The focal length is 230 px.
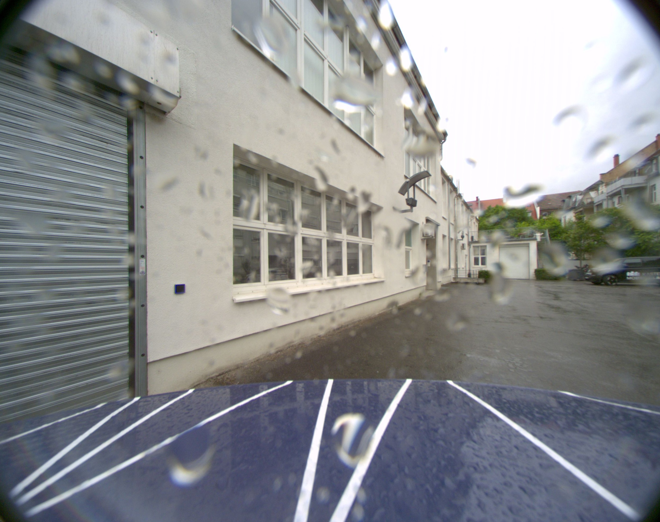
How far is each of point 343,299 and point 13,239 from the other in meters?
4.44

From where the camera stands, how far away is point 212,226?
9.57ft

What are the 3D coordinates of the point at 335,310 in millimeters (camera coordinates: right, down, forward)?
(90, 1007, 4978)

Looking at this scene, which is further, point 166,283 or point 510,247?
point 510,247

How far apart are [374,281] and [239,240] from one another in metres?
4.51

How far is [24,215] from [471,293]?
47.3 ft

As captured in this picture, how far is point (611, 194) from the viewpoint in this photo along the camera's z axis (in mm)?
31561

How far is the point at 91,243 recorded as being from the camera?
6.72ft

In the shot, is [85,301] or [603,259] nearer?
[85,301]

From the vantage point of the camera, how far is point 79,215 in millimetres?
2001

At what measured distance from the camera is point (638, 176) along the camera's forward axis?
2770 centimetres

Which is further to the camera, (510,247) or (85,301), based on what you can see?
(510,247)

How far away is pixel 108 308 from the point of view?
7.01ft

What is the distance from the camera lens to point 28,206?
70.0 inches

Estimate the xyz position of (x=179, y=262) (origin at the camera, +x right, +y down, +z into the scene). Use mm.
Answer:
(-1716, -10, 2625)

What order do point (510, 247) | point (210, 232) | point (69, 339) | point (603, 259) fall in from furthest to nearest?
1. point (603, 259)
2. point (510, 247)
3. point (210, 232)
4. point (69, 339)

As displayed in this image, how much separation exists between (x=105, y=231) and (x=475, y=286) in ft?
59.0

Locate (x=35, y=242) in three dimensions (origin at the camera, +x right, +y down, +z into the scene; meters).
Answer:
(-2.31, -0.16, 1.80)

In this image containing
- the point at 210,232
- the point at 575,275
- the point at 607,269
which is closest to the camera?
the point at 210,232

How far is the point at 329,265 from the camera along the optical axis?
30.4 ft

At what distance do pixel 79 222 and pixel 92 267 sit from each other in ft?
1.32

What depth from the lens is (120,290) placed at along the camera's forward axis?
2.20m

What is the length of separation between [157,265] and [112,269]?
36cm
